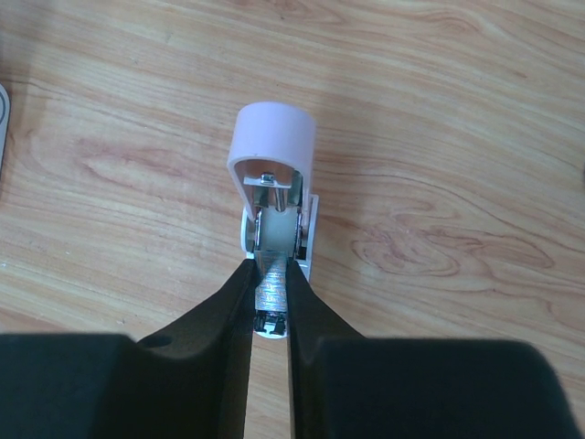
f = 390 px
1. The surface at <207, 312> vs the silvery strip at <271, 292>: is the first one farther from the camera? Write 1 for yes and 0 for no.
0
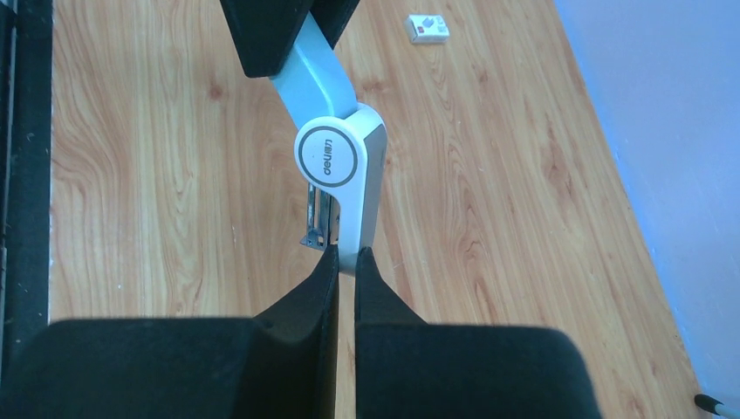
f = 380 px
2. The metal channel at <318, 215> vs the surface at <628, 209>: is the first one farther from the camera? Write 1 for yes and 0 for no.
0
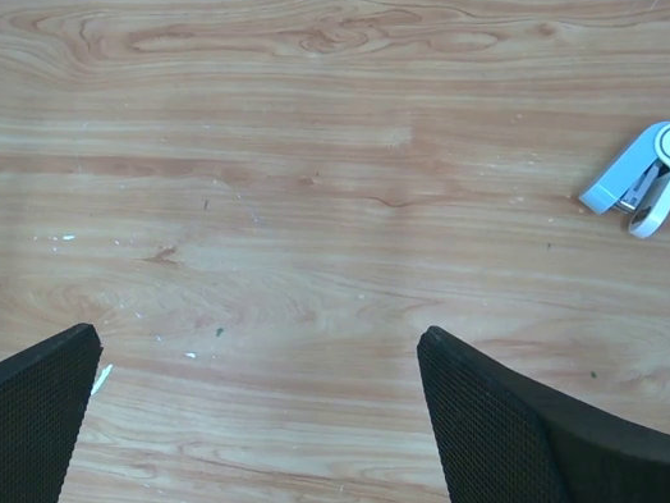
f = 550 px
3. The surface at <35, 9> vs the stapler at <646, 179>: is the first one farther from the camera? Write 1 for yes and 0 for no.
1
